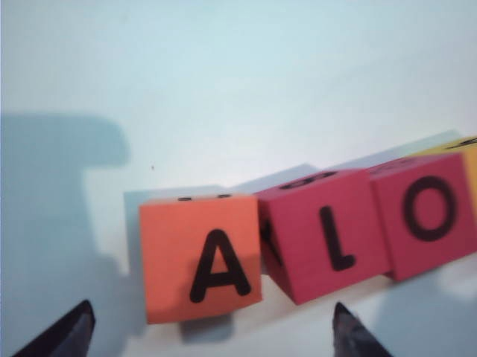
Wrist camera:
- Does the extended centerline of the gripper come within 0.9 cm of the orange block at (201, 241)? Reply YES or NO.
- NO
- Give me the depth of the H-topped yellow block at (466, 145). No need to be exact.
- 19 cm
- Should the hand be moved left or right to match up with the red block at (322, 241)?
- Right
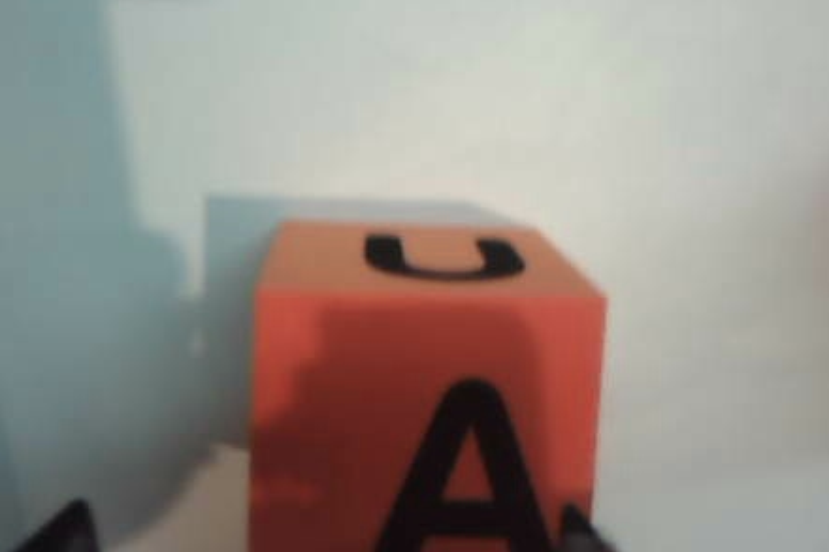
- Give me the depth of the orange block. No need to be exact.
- 12 cm
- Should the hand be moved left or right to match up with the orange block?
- Right
